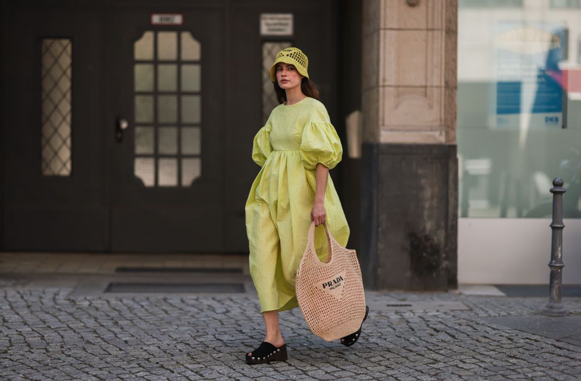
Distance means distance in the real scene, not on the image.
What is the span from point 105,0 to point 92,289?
354 centimetres

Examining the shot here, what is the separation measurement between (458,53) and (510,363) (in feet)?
11.7

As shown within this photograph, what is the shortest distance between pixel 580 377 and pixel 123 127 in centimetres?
614

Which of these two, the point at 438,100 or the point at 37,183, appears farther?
the point at 37,183

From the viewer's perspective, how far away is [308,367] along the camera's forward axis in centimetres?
532

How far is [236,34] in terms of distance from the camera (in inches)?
393

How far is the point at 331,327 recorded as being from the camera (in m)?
5.32

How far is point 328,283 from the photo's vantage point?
5312mm

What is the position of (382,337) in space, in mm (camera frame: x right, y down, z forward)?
(588, 941, 6145)

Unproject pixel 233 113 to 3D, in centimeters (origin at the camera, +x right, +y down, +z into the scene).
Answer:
(-60, -81, 1005)

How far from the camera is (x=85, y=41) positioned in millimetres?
9930

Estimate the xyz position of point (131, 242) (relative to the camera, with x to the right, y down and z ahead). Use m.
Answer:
(-1.65, 0.55, 9.96)

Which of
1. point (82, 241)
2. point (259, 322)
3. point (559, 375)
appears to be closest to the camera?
point (559, 375)

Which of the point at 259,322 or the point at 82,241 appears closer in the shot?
the point at 259,322

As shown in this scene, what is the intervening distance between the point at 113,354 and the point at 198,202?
15.0 ft

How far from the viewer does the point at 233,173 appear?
10.1 m

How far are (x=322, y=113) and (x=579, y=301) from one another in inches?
127

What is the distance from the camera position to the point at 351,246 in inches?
359

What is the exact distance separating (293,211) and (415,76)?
2.82m

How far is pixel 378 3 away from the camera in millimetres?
7879

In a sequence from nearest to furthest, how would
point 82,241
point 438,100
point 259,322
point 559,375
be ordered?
point 559,375 < point 259,322 < point 438,100 < point 82,241

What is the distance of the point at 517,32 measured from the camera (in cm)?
828
